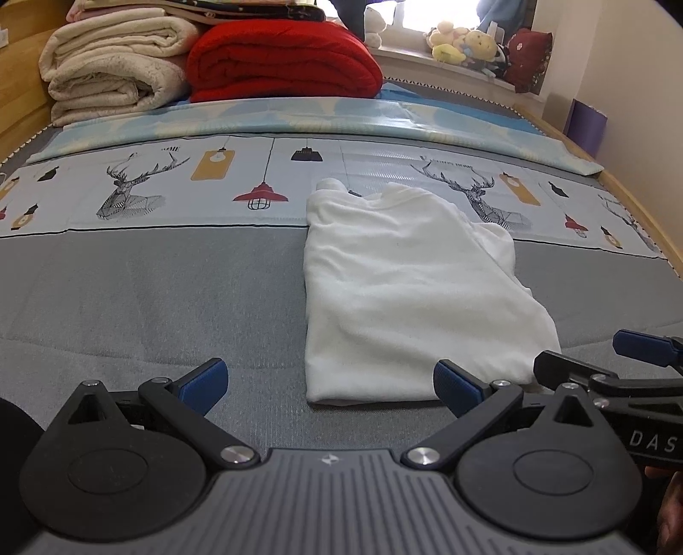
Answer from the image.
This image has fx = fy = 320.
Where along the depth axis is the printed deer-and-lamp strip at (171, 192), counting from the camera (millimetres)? ~415 mm
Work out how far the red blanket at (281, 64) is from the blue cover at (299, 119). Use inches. ~11.2 in
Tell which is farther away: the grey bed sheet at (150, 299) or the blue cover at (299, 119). the blue cover
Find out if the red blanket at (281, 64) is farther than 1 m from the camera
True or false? false
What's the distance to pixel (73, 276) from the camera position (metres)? ~0.289 m
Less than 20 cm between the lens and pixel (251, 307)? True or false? false
